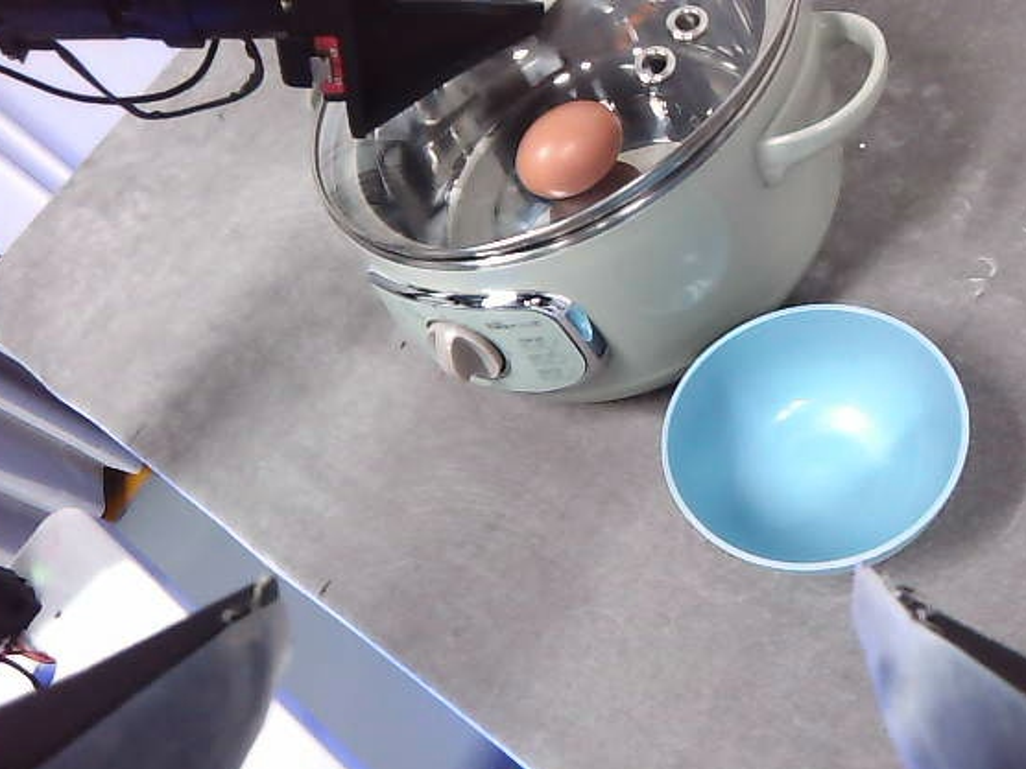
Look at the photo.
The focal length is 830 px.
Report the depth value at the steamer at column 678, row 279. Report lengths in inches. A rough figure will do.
14 inches.
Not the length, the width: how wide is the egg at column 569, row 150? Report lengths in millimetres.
53 millimetres.
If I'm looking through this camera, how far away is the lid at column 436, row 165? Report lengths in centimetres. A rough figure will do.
46 centimetres.
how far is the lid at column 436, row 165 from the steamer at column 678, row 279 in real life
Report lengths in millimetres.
184 millimetres.
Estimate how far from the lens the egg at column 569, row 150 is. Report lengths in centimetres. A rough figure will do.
42 centimetres.
